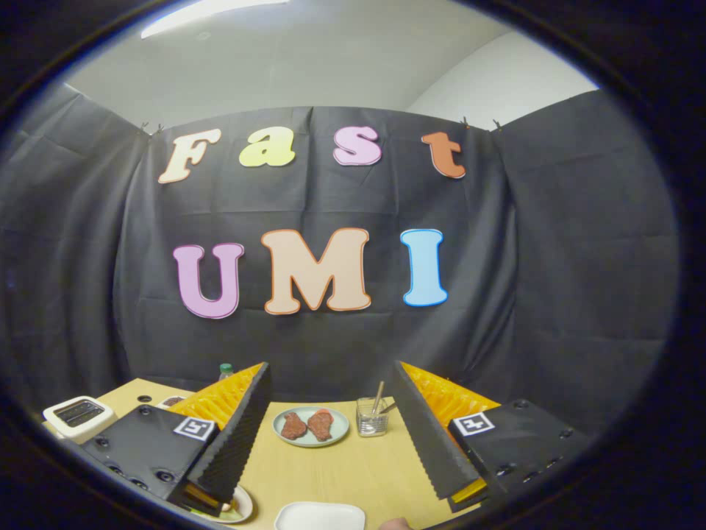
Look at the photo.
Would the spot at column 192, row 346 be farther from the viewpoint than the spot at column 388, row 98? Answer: No
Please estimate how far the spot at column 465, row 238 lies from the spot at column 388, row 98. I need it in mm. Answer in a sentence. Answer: The 3D distance between the spot at column 465, row 238 and the spot at column 388, row 98 comes to 1950 mm.
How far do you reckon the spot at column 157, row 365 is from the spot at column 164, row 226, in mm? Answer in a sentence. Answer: The estimated distance from the spot at column 164, row 226 to the spot at column 157, row 365 is 639 mm.
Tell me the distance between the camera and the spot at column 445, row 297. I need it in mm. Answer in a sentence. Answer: The image puts the spot at column 445, row 297 at a depth of 791 mm.
